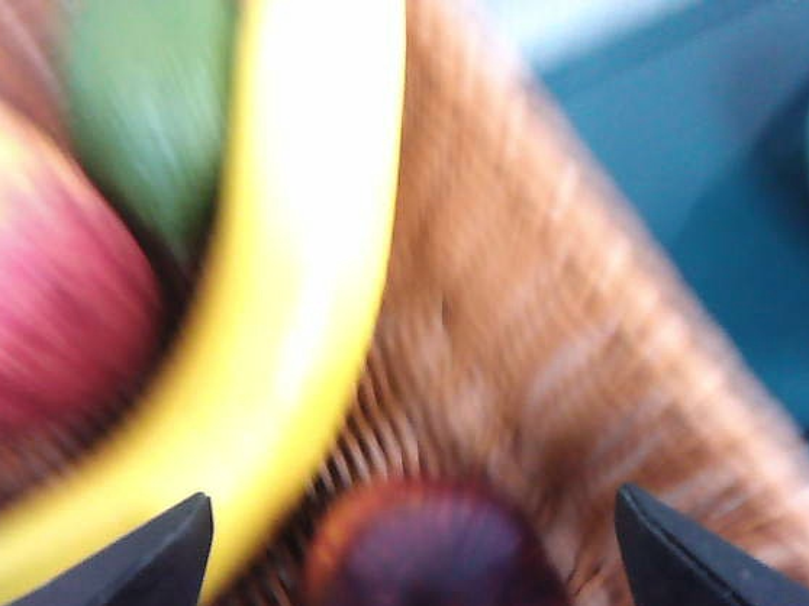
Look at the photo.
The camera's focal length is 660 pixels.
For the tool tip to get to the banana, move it 3.1 centimetres left, 3.0 centimetres up and 4.2 centimetres forward.
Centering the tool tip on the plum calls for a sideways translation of 0.4 centimetres right.
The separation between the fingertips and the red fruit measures 9.4 centimetres.
